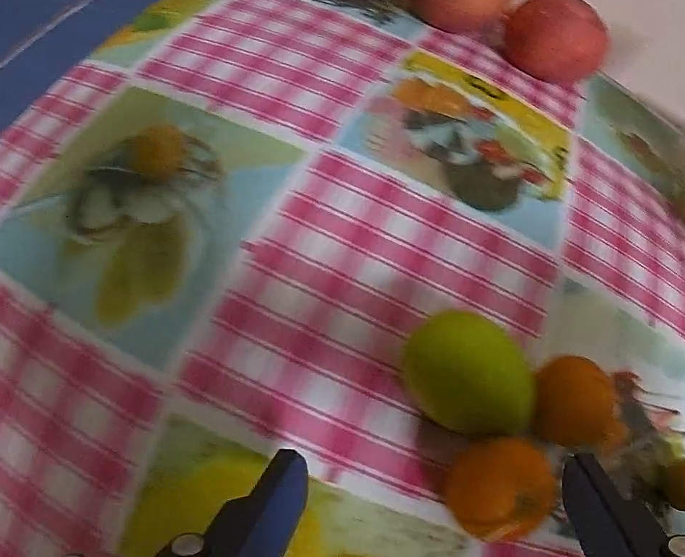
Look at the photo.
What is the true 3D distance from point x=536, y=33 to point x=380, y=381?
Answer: 10.0 inches
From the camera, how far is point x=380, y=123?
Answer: 8.3 inches
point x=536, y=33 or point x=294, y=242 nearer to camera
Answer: point x=294, y=242
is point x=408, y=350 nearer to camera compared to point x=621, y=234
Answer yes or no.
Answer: yes
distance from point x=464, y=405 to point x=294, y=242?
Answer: 3.6 inches
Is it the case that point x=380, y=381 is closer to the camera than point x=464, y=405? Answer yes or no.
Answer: no
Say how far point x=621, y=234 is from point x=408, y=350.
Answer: 6.3 inches
